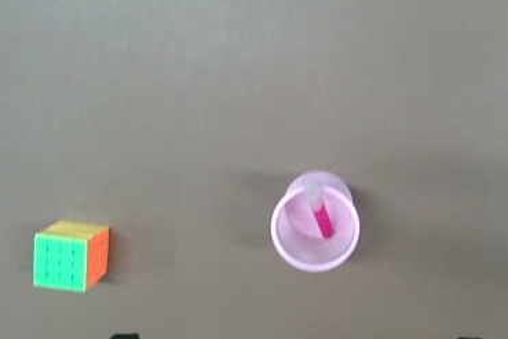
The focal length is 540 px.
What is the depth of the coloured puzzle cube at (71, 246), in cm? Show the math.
True span ≈ 8.2 cm
Edges: (68, 289), (73, 220)
Apparent span = √((73 - 68)² + (289 - 220)²) = 69 px
Depth = focal length × true span / apparent span = 540 × 8.2 / 69 = 64.2 cm
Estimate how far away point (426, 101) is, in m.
0.62
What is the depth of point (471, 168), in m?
0.63
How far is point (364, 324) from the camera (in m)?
0.66
